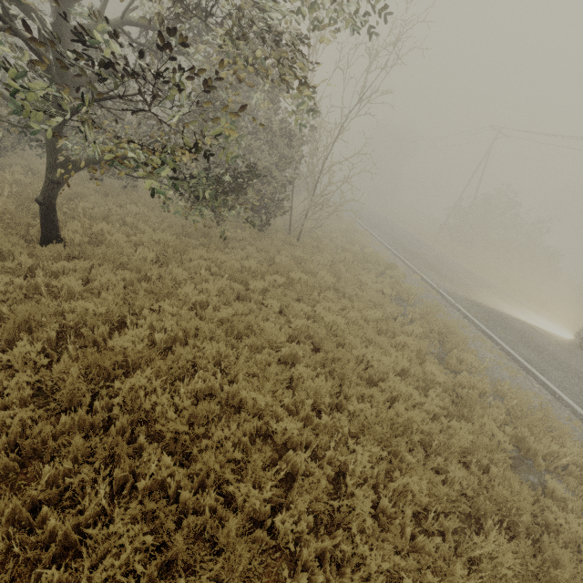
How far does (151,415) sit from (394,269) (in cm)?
1226

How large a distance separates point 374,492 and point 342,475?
0.51 m

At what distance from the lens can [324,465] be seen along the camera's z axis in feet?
14.3

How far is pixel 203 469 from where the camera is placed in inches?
137

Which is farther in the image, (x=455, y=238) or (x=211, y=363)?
(x=455, y=238)

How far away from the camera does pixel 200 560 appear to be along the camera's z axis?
312 cm

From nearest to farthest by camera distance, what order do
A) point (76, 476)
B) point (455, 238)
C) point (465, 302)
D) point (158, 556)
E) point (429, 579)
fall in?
point (158, 556) < point (76, 476) < point (429, 579) < point (465, 302) < point (455, 238)

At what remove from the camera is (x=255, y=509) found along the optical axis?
139 inches

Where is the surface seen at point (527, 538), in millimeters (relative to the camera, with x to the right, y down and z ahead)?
(3621, 3788, 4465)

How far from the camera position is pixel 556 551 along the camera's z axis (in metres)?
3.85

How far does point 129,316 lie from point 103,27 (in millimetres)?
4472

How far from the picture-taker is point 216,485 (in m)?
3.59

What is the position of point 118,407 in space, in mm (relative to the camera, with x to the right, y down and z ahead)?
(-2413, 1623, 4074)

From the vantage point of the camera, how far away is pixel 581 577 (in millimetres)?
3930

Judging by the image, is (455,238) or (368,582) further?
(455,238)

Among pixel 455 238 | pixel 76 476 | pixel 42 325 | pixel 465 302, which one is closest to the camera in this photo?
pixel 76 476

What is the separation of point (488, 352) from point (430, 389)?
4847mm

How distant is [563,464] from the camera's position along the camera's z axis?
575 centimetres

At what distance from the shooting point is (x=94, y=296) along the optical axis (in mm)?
5875

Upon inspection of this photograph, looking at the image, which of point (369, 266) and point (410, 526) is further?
point (369, 266)
